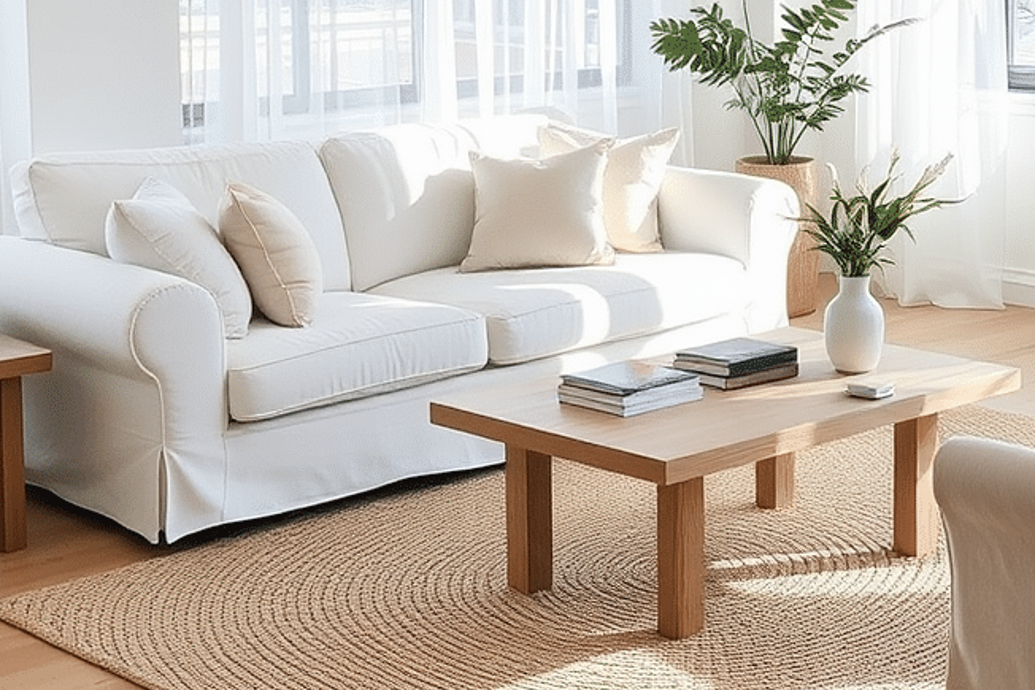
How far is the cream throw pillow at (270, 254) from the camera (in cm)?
509.0
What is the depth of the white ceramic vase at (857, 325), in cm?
473.4
